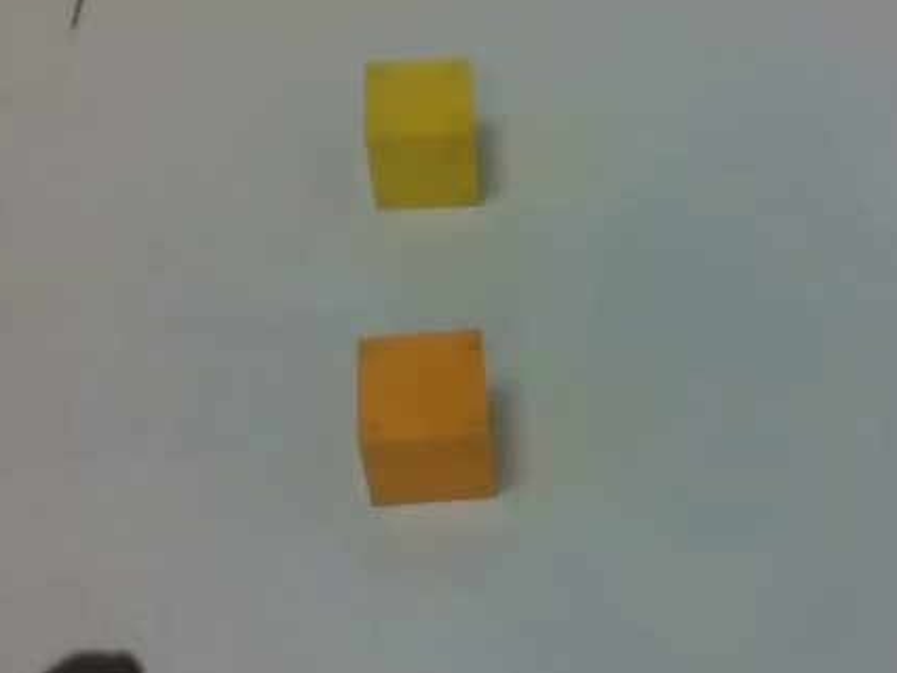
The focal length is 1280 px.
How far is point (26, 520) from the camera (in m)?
0.410
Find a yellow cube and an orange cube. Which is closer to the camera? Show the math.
Yellow cube: at (418, 100), depth ≈ 47.1 cm
Orange cube: at (423, 431), depth ≈ 38.1 cm
Comparison: 38.1 < 47.1
Closer: orange cube
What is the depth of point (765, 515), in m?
0.416
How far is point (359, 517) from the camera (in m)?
0.412
